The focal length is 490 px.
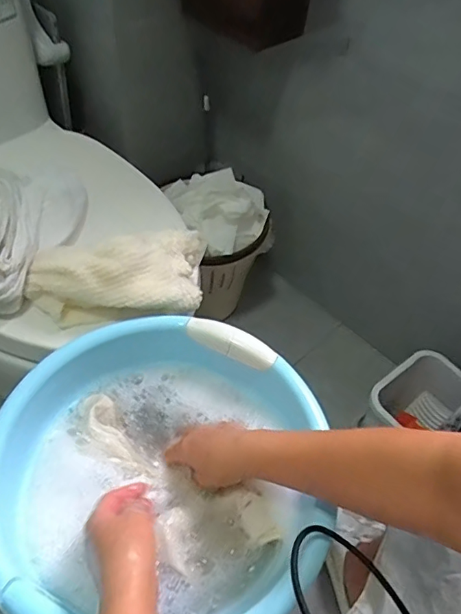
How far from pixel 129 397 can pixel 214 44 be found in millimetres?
675

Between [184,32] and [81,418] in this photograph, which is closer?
[81,418]

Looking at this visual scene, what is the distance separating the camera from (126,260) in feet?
1.891

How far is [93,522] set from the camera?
0.422 metres

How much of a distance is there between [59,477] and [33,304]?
0.681ft

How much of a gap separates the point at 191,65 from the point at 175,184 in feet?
0.759

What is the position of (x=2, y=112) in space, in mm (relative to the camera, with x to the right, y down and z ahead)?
(-385, -329, 828)

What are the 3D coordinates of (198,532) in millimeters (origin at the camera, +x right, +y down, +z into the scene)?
(-33, 235, 509)

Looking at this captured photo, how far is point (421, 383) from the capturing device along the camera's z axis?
0.945 m

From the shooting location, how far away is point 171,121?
3.297 feet

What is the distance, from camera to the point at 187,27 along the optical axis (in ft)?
2.947

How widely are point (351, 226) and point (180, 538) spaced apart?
0.817m

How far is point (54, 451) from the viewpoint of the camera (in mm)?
540

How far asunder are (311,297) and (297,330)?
98 mm

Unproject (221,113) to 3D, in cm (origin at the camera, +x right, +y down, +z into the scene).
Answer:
(-1.8, -41.4, 105.0)

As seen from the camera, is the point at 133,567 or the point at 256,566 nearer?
the point at 133,567

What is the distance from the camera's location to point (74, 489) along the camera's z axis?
1.691 feet

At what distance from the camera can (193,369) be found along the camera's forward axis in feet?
2.044

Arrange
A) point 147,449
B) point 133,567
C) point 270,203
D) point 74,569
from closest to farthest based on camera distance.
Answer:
point 133,567 < point 74,569 < point 147,449 < point 270,203

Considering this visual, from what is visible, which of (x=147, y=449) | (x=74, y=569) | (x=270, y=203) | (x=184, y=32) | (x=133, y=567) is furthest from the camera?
(x=270, y=203)

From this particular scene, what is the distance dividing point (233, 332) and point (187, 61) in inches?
24.99

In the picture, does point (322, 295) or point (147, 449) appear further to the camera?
point (322, 295)

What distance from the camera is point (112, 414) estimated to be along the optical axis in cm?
57.7
